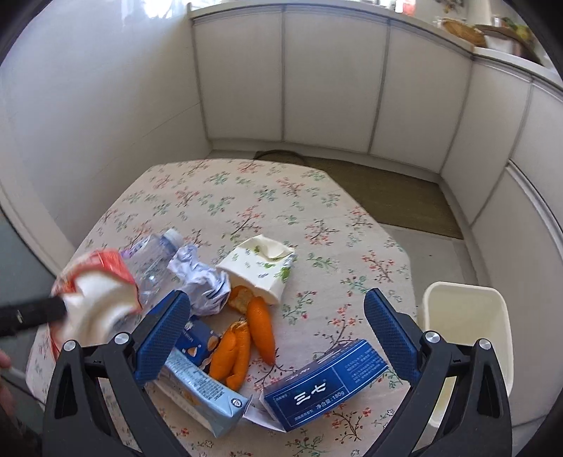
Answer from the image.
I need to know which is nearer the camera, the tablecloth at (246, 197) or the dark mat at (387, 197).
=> tablecloth
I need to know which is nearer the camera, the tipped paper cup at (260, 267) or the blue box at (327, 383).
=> blue box
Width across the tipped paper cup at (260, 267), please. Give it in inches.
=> 3.1
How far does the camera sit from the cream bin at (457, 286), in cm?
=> 25.4
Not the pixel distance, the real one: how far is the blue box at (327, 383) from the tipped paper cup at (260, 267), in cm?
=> 15.6
